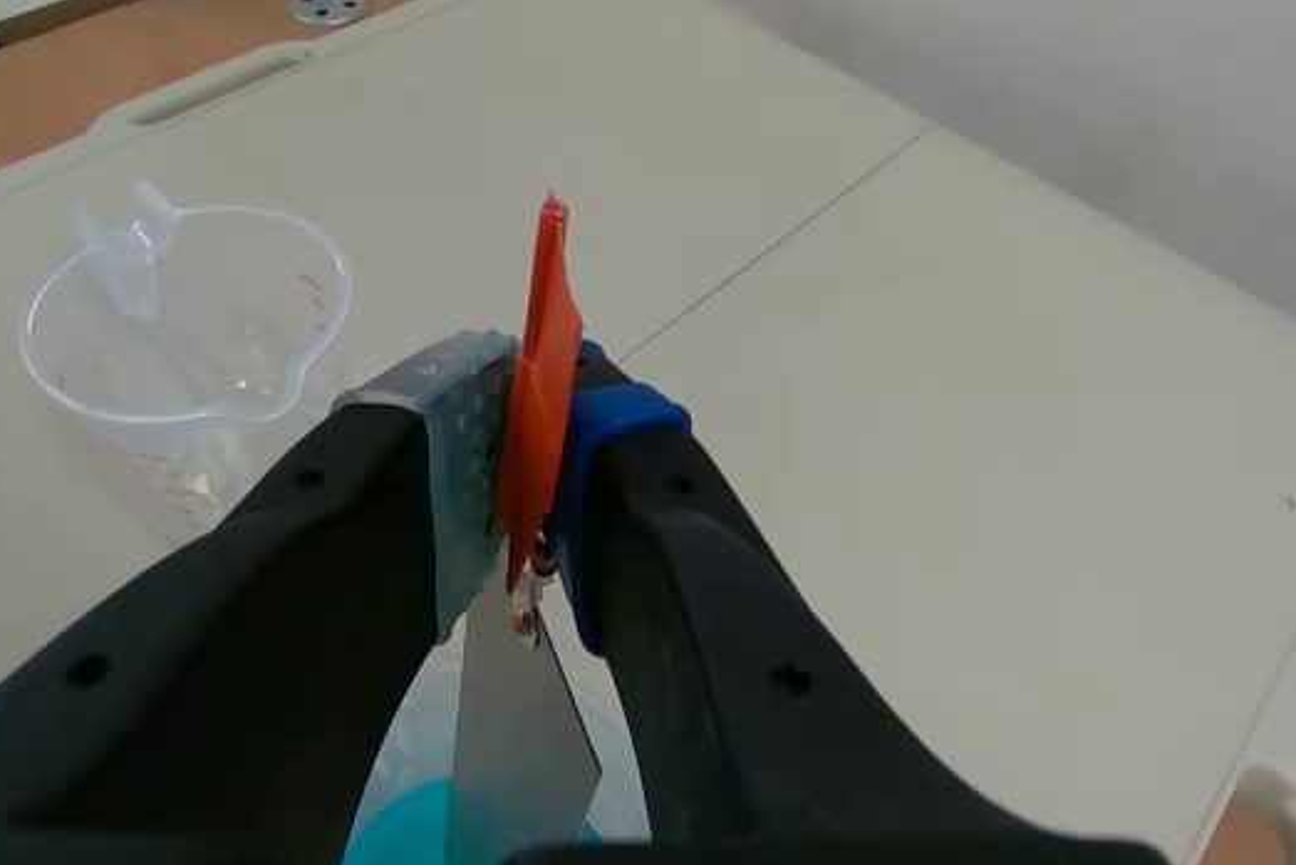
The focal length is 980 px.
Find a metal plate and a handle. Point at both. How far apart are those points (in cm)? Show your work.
Metal plate: at (318, 6), depth ≈ 96.3 cm
Handle: at (246, 70), depth ≈ 52.8 cm
Difference in the image plane ≈ 21.2 cm
Depth difference = 96.3 - 52.8 = 43.5 cm
Distance = √(difference in the image plane² + depth difference²) = √(21.2² + 43.5²) = 48.4 cm
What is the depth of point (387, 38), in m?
0.548
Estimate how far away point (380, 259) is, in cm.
43.7
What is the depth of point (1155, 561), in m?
0.370
